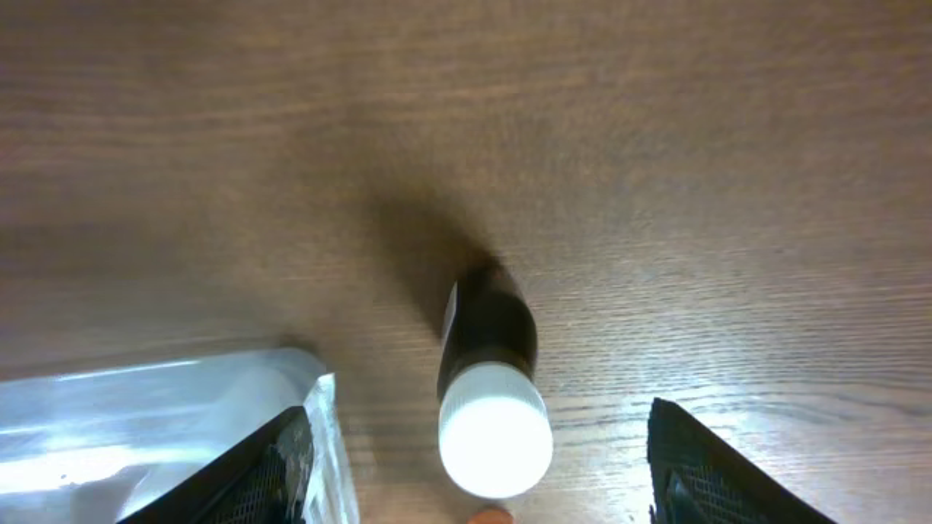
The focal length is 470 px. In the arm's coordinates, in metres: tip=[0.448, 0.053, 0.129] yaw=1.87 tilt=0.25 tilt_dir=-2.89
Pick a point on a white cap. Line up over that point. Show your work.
White cap: pixel (497, 437)
Where the gripper would land: (460, 327)
Error right in the image ≈ 0.010 m
Error up in the image ≈ -0.015 m
Image right, in the arm's axes = (cos(yaw), sin(yaw)) = (cos(1.87), sin(1.87)) = (-0.295, 0.956)
Image up, in the arm's axes = (-sin(yaw), cos(yaw)) = (-0.956, -0.295)
Move = error right · image right + error up · image up = 0.010 · (-0.295, 0.956) + (-0.015) · (-0.956, -0.295) = (0.011, 0.014) m
New position = tip + move = (0.448, 0.053) + (0.011, 0.014) = (0.459, 0.067) m
Length of the move = √(0.011² + 0.014²) = 0.018 m
Lined up before moving (within 0.02 m)? 0.018 < 0.02, so yes
